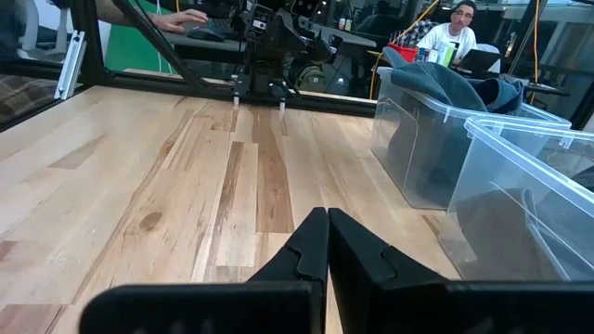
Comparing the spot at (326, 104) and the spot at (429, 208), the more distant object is the spot at (326, 104).
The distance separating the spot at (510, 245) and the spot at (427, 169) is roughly 15.8 cm.
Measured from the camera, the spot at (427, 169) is 40.0 cm away.
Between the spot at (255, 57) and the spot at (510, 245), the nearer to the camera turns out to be the spot at (510, 245).
